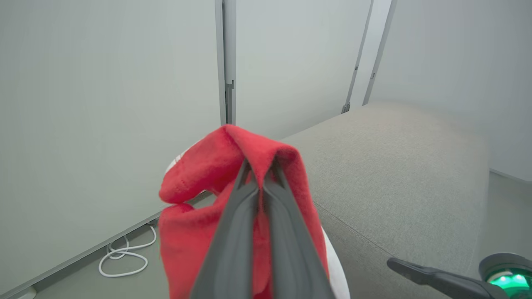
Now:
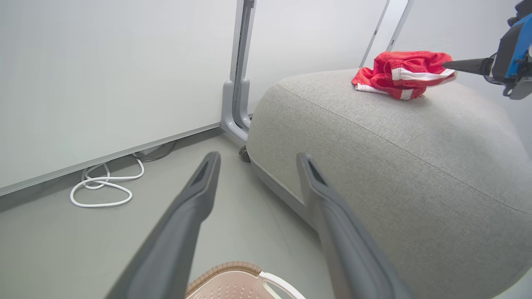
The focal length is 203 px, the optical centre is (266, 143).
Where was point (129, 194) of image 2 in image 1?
[145, 261]
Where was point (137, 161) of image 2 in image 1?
[150, 227]
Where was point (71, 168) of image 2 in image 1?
[98, 245]
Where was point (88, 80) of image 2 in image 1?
[108, 179]
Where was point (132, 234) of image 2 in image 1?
out of view
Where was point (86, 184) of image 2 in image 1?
[110, 255]
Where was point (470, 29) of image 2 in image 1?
[441, 61]
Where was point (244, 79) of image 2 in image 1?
hidden
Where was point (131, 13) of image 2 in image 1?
[136, 125]
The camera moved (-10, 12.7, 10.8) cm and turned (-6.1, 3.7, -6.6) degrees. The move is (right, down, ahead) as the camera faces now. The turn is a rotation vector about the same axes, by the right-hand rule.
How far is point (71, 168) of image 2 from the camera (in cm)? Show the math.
Same point in image 1: (98, 245)
Lens distortion: too large to triangulate
Depth ≈ 49.0 cm
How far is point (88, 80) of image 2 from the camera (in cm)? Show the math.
Same point in image 1: (108, 179)
Lens distortion: too large to triangulate
Depth ≈ 42.8 cm
